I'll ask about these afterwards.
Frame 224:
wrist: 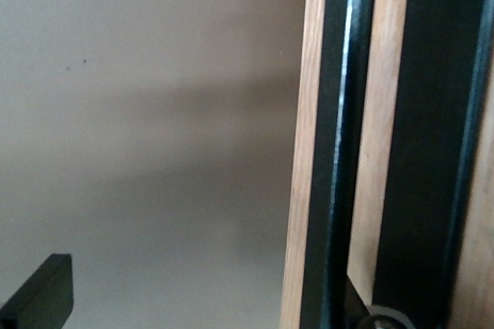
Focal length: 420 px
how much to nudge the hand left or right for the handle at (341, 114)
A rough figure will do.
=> 4 cm right
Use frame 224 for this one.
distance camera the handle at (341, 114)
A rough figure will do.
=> 10 cm
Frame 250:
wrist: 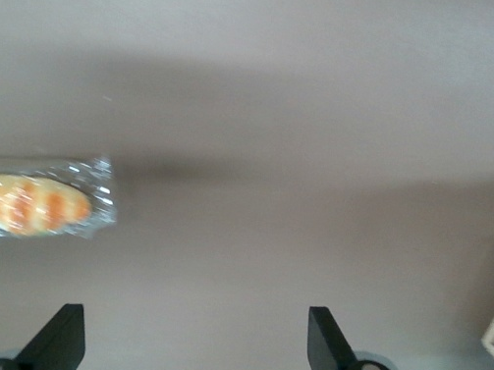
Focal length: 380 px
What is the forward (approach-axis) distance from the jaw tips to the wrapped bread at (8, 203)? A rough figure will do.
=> 24 cm
